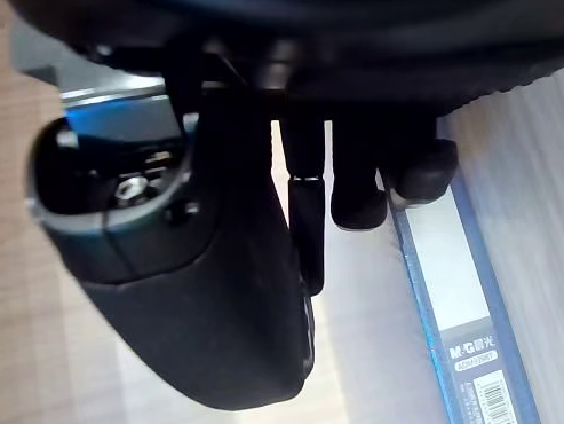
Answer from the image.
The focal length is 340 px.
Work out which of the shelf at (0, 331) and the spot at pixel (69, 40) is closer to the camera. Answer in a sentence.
In this photo, of the shelf at (0, 331) and the spot at pixel (69, 40), the one closer to the camera is the spot at pixel (69, 40).
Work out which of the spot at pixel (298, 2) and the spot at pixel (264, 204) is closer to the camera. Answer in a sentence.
In this photo, of the spot at pixel (298, 2) and the spot at pixel (264, 204), the one closer to the camera is the spot at pixel (298, 2).
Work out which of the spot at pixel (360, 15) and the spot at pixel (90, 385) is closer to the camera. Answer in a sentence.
In this photo, of the spot at pixel (360, 15) and the spot at pixel (90, 385), the one closer to the camera is the spot at pixel (360, 15).
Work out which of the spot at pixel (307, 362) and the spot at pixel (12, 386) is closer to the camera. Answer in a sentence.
In this photo, of the spot at pixel (307, 362) and the spot at pixel (12, 386), the one closer to the camera is the spot at pixel (307, 362).
